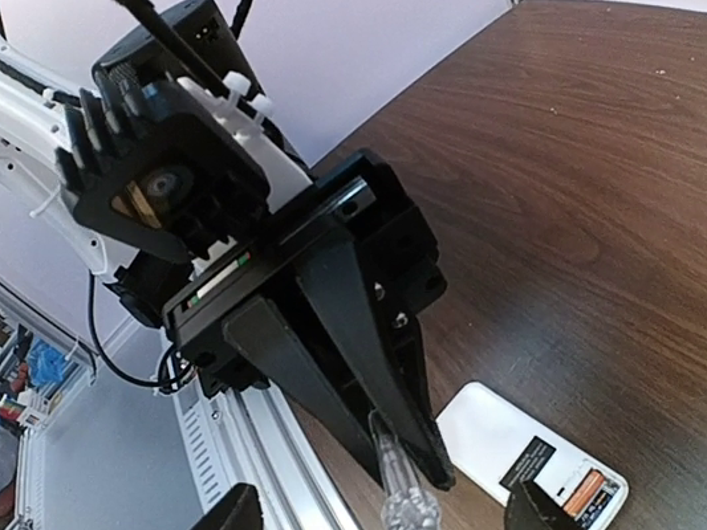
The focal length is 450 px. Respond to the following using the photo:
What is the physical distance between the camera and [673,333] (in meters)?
0.243

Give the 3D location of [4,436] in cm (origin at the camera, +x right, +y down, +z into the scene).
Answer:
(-134.0, 64.6, 127.6)

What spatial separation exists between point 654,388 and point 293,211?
242 mm

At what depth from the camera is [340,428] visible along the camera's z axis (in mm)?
119

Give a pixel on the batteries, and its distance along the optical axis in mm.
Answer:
[589,493], 205 mm

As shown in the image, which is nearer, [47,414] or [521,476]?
[521,476]

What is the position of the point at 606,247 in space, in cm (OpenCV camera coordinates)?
(19.6, -1.4, 31.2)

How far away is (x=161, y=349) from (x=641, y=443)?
0.558 meters

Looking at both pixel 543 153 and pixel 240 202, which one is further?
pixel 543 153

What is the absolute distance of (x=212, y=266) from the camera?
15.6 centimetres

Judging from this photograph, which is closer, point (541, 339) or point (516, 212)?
point (541, 339)

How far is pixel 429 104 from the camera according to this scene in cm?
59.1

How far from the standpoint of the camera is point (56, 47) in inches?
18.02

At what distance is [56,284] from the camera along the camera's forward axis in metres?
0.600

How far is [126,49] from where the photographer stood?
0.527 feet

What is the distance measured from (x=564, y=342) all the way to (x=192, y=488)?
358mm

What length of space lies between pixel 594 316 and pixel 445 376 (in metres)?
0.119

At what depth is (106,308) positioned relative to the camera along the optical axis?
2.162ft
